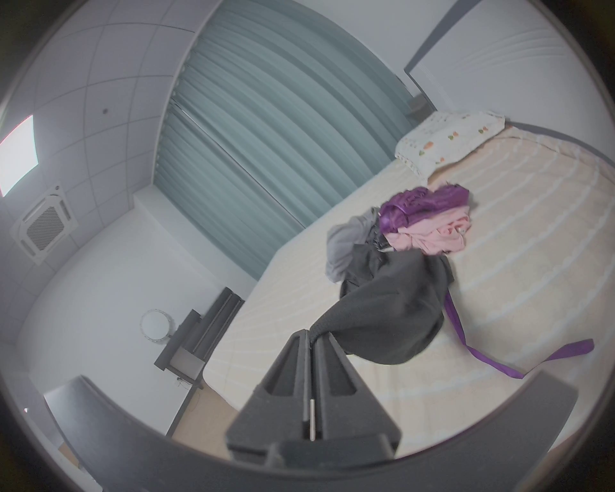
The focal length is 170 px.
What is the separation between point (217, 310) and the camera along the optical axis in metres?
2.351

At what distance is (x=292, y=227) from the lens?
2059 mm

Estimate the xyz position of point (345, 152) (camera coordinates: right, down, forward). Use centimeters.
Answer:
(34.9, -85.7, 137.9)

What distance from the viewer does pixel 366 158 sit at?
1350 mm

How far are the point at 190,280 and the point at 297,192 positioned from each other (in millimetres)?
2392

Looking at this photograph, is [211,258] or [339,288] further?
[211,258]

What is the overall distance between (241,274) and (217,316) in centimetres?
85.7

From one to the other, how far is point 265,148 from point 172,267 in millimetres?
2499

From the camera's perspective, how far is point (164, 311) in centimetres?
202.0

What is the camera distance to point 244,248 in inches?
101.03

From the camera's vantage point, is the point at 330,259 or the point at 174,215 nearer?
the point at 330,259

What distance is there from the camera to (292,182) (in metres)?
1.695

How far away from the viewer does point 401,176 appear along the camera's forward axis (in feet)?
2.507

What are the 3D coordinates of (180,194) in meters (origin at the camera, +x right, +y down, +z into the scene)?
(-2.077, -0.855, 2.257)

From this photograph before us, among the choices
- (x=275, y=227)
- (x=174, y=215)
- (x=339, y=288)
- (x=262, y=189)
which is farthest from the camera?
(x=174, y=215)

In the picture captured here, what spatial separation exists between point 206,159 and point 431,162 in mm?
2308

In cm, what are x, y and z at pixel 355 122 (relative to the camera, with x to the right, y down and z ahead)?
(41.8, -105.8, 119.2)

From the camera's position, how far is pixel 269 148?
5.009 ft

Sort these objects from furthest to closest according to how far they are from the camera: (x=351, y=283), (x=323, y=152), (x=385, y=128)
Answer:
(x=323, y=152) > (x=385, y=128) > (x=351, y=283)

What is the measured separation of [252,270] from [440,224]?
2.890m

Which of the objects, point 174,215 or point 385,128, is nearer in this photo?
point 385,128

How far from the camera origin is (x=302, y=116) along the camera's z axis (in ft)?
4.156

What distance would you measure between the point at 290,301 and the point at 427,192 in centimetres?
67.9
